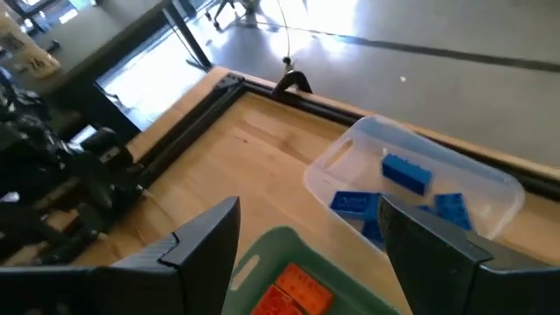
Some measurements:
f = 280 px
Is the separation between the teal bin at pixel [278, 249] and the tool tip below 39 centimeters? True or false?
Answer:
true
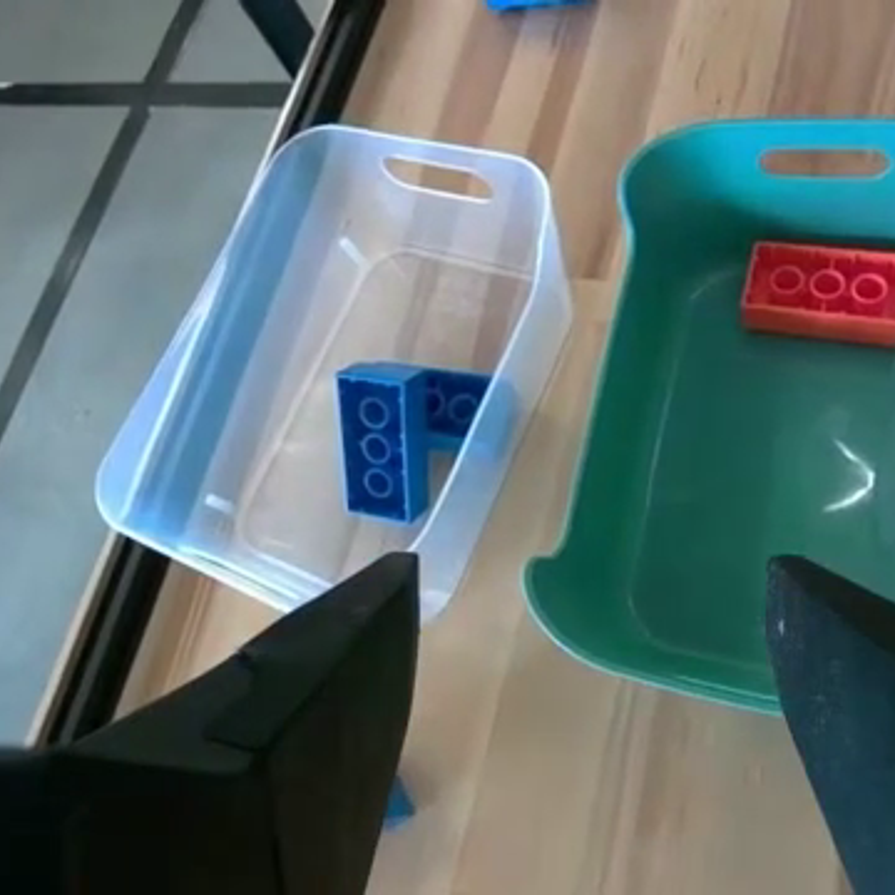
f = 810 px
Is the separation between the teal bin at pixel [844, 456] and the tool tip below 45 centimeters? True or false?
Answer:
true
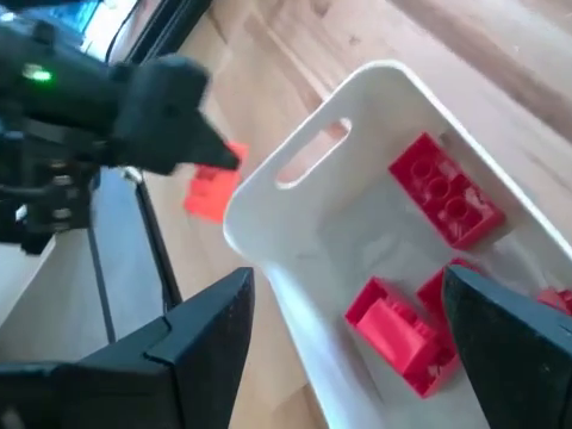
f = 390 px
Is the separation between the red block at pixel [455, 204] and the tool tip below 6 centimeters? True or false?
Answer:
false
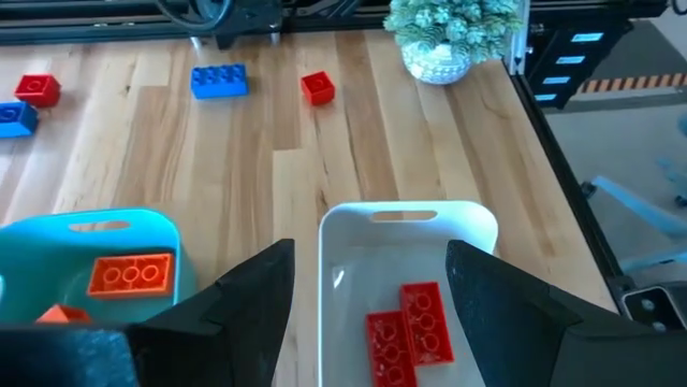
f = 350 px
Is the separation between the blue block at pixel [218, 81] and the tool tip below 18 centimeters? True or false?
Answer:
false
